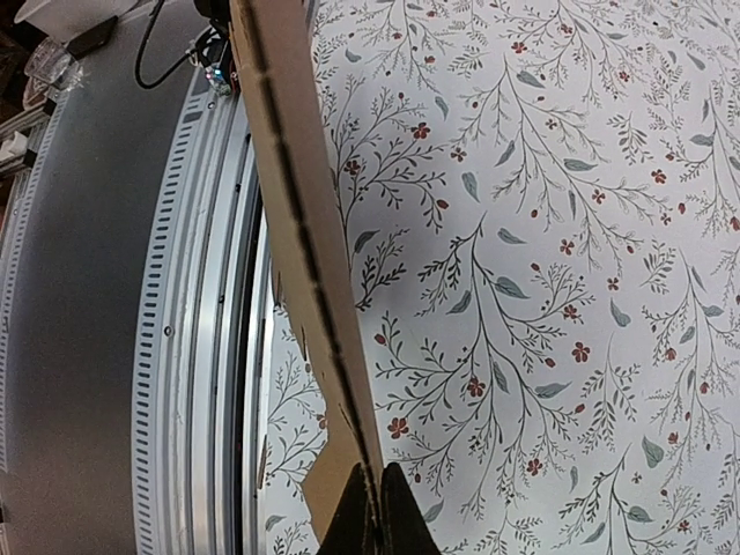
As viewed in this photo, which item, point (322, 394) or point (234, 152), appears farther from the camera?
point (234, 152)

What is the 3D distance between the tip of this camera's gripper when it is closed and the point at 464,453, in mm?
243

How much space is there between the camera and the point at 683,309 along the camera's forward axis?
0.286 m

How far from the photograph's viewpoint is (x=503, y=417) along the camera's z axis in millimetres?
303

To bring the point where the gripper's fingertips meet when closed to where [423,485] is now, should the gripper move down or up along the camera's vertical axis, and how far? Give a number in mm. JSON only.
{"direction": "down", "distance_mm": 126}

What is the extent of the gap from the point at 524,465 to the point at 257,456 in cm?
24.3

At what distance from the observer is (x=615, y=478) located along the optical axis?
10.59 inches

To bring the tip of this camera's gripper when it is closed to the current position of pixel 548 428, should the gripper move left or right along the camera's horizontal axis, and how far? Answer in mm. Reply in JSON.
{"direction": "right", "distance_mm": 147}

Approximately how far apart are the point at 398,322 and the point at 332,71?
0.961ft

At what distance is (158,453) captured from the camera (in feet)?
1.158

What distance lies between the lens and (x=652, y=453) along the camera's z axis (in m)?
0.266

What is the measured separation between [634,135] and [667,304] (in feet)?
0.575

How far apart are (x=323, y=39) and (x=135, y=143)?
287 mm

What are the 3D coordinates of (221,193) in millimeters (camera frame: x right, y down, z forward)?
(-163, -89, 402)

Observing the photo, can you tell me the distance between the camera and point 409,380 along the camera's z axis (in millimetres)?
325

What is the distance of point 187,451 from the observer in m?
0.348

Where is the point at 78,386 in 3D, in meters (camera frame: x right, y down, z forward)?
(-0.374, 0.142, 0.393)

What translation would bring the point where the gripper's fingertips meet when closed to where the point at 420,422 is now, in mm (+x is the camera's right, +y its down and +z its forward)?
(40, 71, 222)

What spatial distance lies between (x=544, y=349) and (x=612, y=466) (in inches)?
5.01

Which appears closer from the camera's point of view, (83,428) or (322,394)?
(322,394)

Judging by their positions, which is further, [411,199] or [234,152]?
[234,152]

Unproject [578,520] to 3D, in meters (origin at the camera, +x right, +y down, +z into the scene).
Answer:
(0.181, 0.215, 0.267)

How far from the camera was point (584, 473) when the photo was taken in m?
0.277

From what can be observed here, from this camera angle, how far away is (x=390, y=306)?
0.342m

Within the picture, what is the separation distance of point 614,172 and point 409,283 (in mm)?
230
